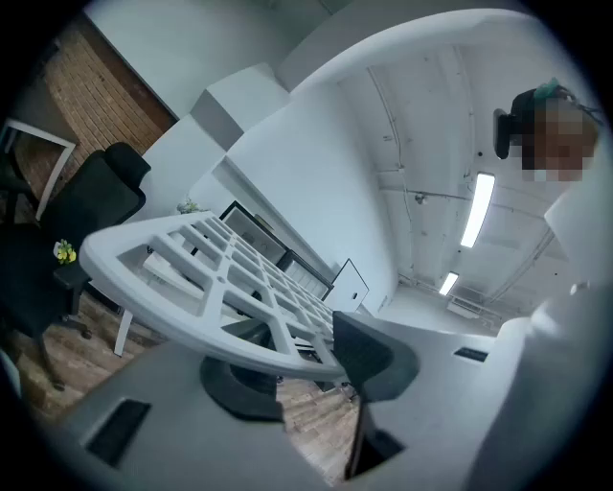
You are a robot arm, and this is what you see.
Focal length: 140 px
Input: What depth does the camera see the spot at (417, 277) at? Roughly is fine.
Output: Around 139 inches.
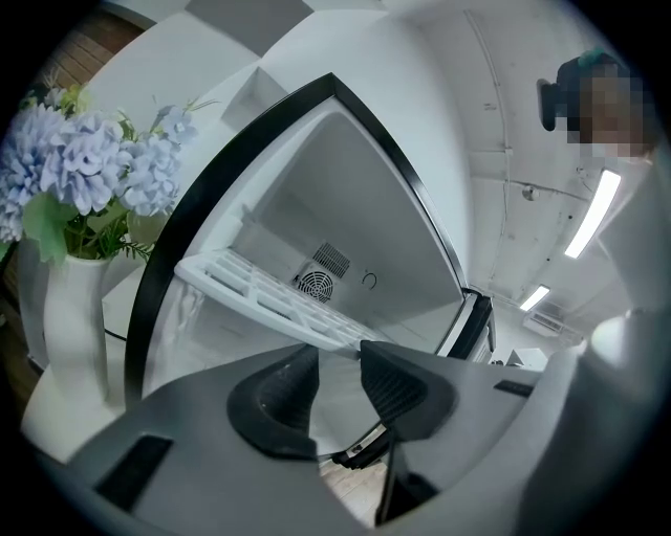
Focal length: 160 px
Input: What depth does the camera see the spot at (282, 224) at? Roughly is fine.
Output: Around 11 inches.
